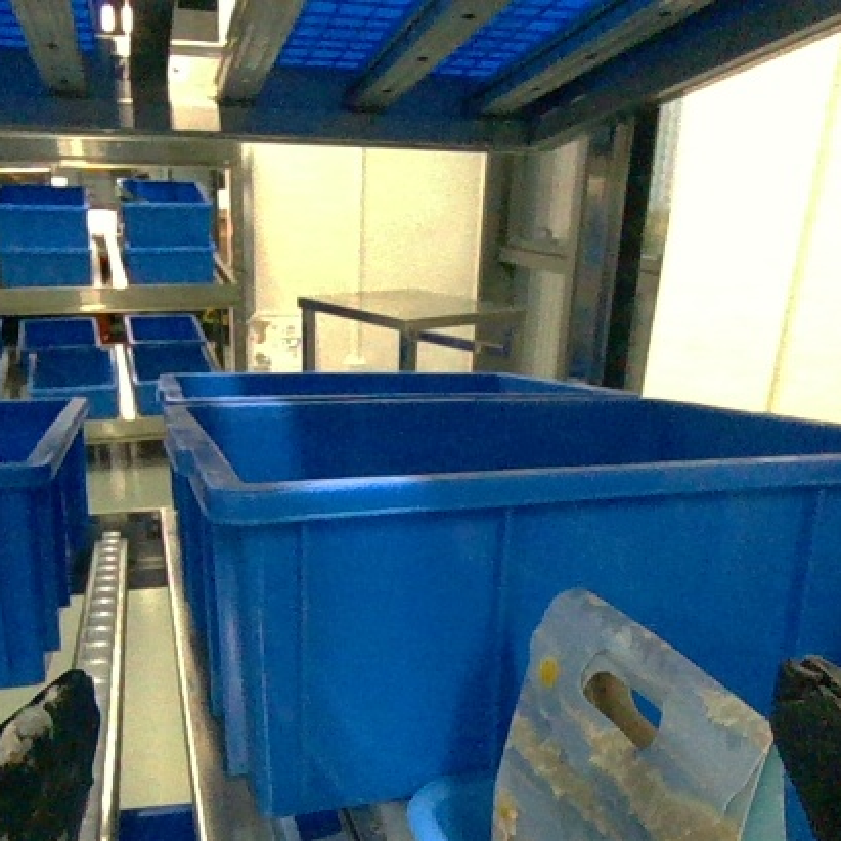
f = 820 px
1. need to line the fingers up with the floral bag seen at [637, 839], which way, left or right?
right
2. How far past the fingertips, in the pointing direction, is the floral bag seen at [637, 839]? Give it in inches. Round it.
4
